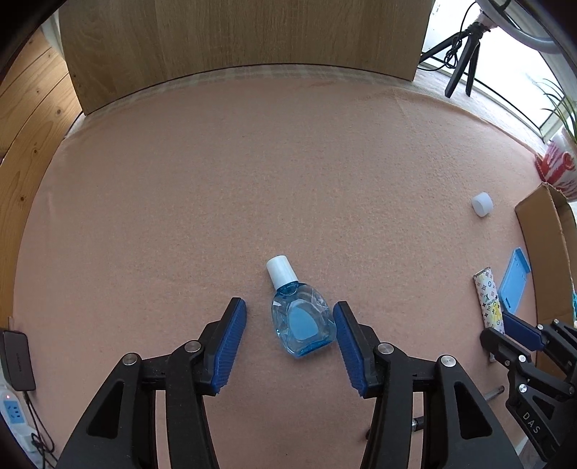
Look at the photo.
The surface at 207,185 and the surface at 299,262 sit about 9 centimetres from each other.
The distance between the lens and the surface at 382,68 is 24 centimetres.
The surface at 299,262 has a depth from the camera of 14 centimetres.
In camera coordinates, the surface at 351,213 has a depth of 15 centimetres.
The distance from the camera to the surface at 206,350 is 7 centimetres.
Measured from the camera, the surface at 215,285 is 13 centimetres away.
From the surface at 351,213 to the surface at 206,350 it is 12 centimetres.
